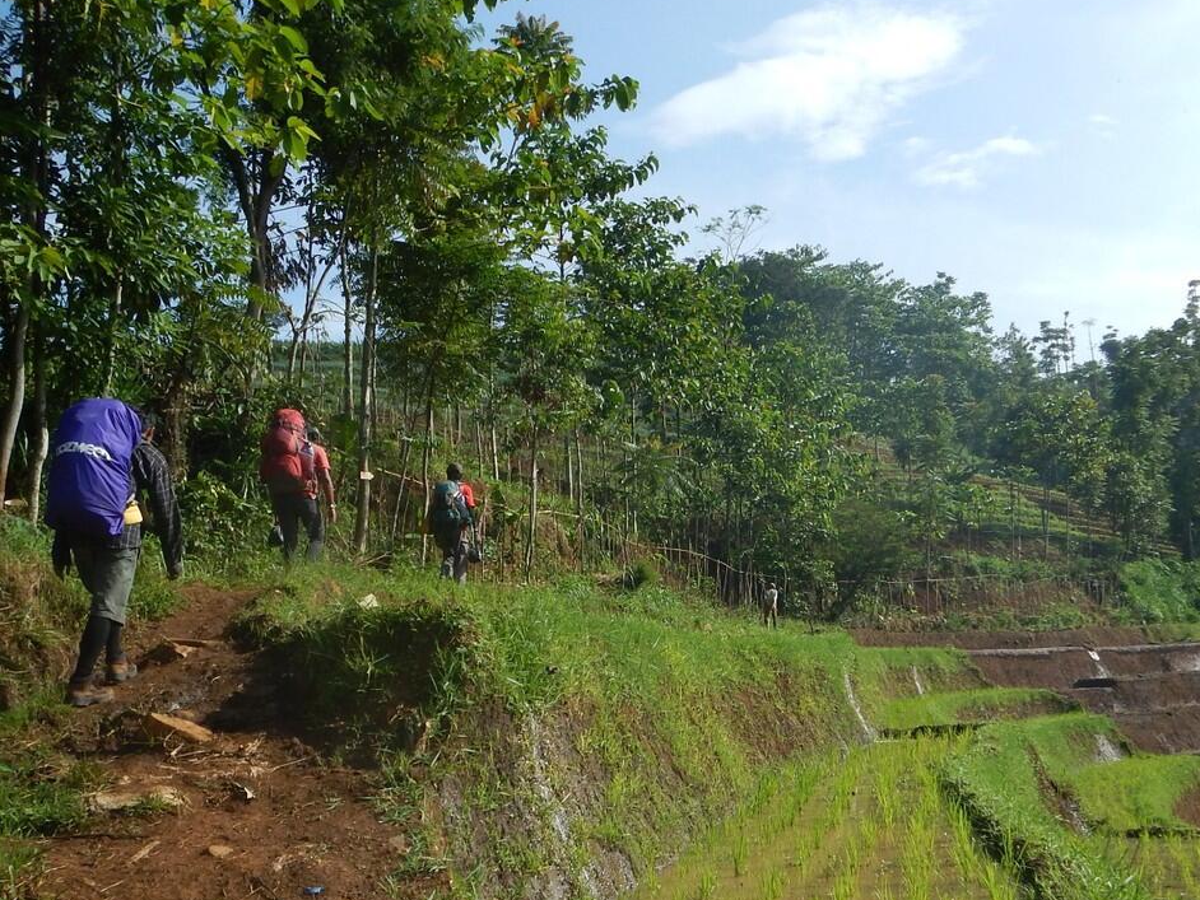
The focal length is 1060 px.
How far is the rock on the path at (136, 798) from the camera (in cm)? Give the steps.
Edges: (88, 802), (183, 795)
Physical size ≈ 36.3 cm
Apparent size = √((183 − 88)² + (802 − 795)²) = 95 px
Distance = focal length × physical size / apparent size = 1060 × 36.3 / 95 = 405.0 cm
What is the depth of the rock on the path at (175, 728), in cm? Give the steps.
Edges: (146, 720), (214, 738)
Physical size ≈ 30.7 cm
Apparent size = √((214 − 146)² + (738 − 720)²) = 70 px
Distance = focal length × physical size / apparent size = 1060 × 30.7 / 70 = 464.9 cm
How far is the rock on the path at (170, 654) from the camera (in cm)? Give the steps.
Edges: (143, 661), (197, 648)
Physical size ≈ 28.8 cm
Apparent size = √((197 − 143)² + (661 − 648)²) = 56 px
Distance = focal length × physical size / apparent size = 1060 × 28.8 / 56 = 545.1 cm
